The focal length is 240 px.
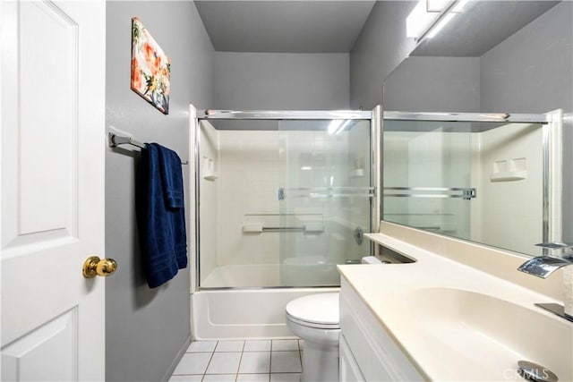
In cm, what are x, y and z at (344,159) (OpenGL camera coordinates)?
(47, 25, -197)

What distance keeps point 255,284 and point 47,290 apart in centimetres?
220

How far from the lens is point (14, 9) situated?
458mm

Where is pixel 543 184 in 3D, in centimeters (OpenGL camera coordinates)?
(71, 2, -67)

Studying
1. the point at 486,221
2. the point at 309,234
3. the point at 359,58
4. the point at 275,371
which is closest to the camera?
the point at 486,221

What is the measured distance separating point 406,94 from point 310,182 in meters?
0.88

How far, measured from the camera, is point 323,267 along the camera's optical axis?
1.97 metres

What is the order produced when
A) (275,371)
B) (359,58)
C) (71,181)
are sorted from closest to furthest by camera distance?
(71,181) → (275,371) → (359,58)

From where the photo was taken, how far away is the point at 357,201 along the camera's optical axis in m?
1.93

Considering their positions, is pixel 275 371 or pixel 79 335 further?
pixel 275 371

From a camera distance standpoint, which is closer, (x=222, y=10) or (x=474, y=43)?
(x=474, y=43)

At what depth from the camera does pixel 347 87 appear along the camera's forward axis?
8.75ft

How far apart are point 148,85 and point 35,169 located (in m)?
0.86

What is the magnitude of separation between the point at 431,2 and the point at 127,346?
6.80 feet

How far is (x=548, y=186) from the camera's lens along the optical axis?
2.16 ft

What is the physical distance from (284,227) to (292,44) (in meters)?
1.86

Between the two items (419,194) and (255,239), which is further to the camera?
(255,239)

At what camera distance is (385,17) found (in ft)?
5.82

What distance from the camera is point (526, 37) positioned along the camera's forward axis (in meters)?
0.71

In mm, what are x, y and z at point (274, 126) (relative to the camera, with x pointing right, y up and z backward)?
(-132, 703, -2656)

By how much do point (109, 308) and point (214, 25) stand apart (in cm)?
231

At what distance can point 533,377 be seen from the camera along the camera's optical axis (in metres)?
0.46

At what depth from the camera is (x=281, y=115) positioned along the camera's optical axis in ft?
6.30
